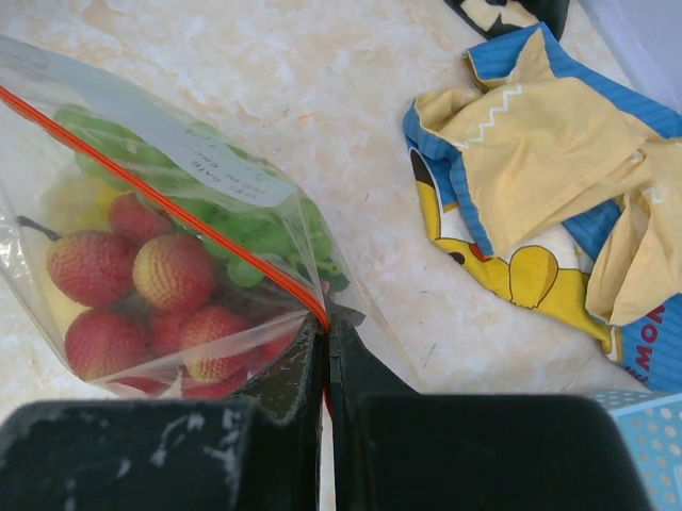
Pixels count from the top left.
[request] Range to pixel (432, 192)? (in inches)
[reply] 14.8 in
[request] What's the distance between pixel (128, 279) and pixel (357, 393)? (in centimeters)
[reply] 15.2 cm
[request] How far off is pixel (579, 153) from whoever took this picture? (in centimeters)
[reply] 36.0 cm
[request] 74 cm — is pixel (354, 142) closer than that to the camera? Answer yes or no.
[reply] Yes
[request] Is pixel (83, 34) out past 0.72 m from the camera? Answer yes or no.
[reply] No
